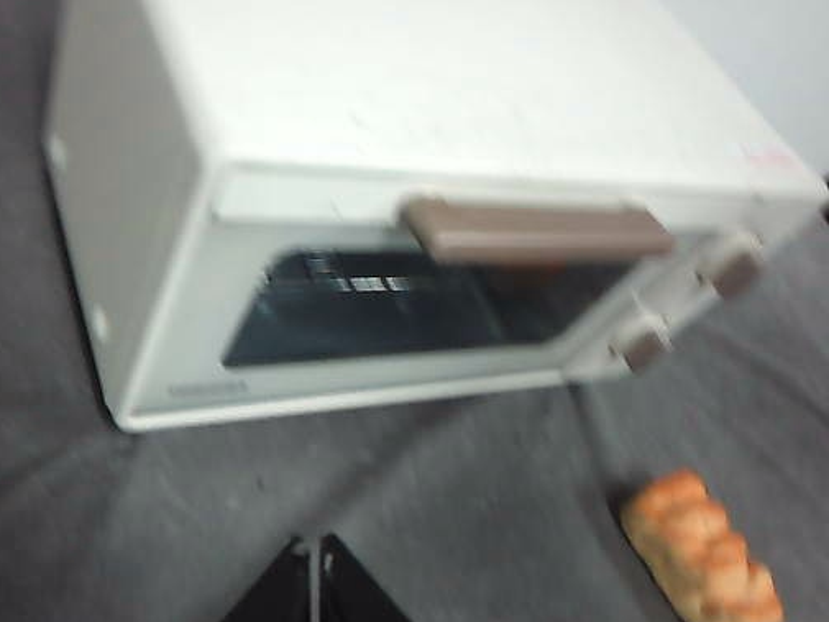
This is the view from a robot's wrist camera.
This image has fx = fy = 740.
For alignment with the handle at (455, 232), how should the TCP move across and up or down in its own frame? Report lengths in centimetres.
5.0 cm right, 2.6 cm up.
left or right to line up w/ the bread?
Right.
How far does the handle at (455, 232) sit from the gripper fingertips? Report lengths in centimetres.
Approx. 17.8 cm.
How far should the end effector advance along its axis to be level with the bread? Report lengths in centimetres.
Approx. 28.7 cm.
